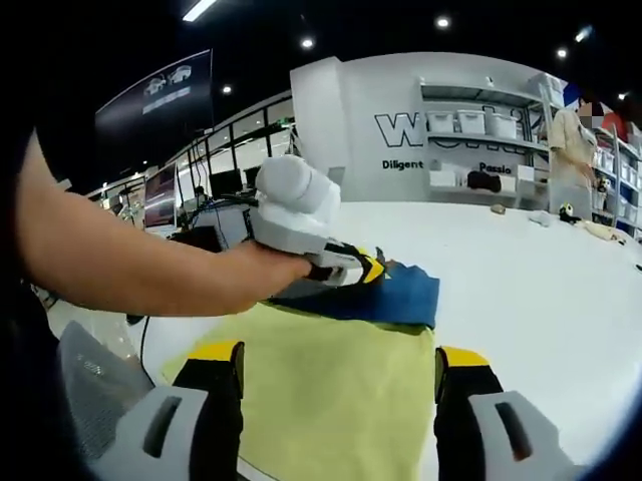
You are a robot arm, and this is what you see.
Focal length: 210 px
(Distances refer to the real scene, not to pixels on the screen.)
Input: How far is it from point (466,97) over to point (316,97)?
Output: around 1.88m
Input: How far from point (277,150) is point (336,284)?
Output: around 3.94m
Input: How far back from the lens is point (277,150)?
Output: around 3.52m
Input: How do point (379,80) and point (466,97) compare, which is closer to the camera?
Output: point (466,97)
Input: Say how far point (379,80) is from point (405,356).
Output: around 2.98m
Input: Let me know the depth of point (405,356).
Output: around 0.23m
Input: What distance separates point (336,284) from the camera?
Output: around 0.22m
